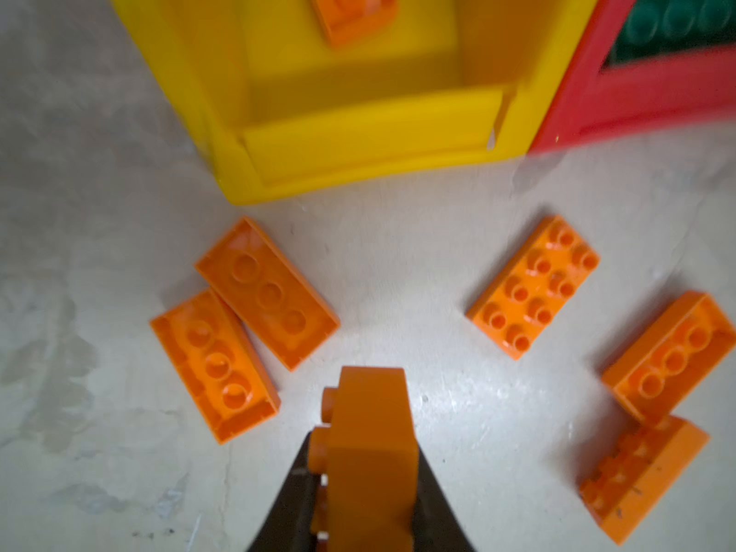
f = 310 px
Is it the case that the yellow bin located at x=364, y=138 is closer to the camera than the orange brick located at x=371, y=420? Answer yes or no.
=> no
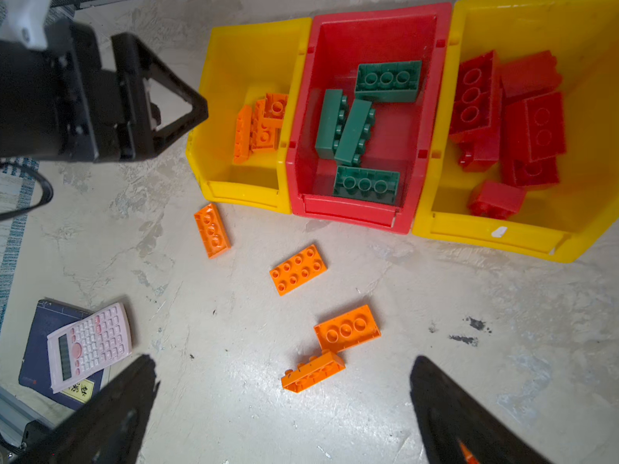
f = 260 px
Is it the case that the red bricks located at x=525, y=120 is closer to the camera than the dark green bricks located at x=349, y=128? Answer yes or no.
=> yes
